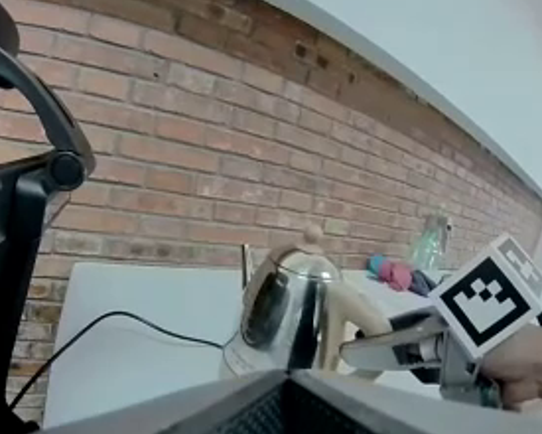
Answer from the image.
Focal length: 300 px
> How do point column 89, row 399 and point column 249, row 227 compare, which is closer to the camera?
point column 89, row 399
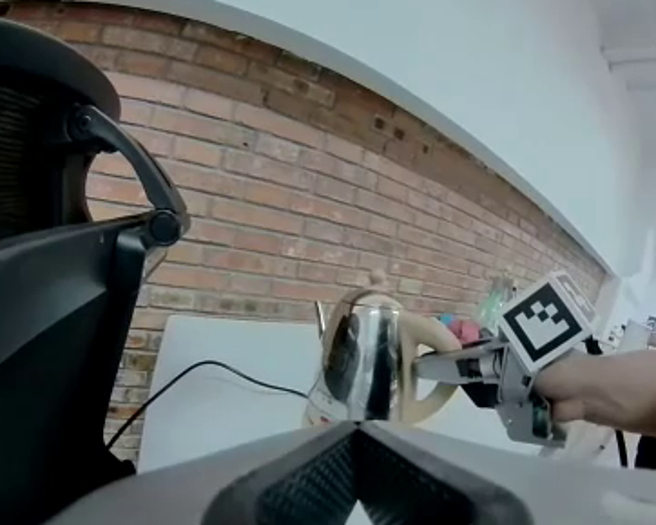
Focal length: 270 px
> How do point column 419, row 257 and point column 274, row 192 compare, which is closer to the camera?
point column 274, row 192
